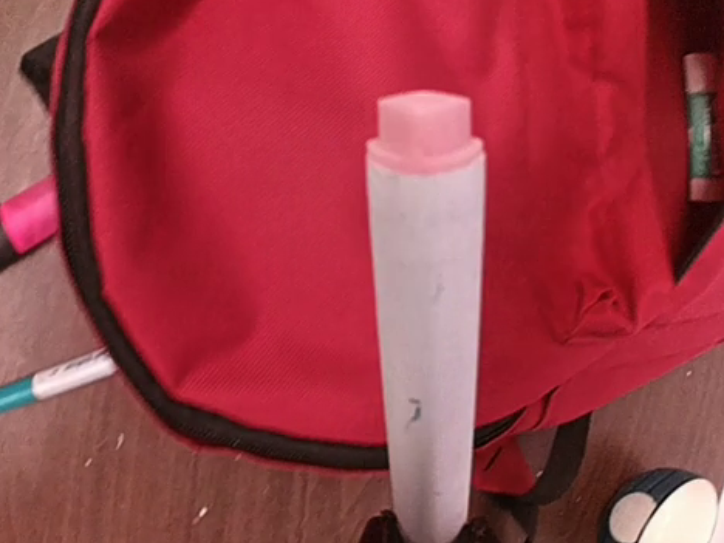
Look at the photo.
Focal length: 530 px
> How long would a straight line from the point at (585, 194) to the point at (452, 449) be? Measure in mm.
~174 millimeters
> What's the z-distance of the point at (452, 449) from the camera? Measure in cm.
~7 centimeters
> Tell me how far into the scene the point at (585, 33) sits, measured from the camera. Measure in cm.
~20 centimeters
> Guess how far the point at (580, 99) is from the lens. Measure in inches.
~8 inches
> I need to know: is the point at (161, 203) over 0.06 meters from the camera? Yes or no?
yes
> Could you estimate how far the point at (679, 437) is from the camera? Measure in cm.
~40 centimeters
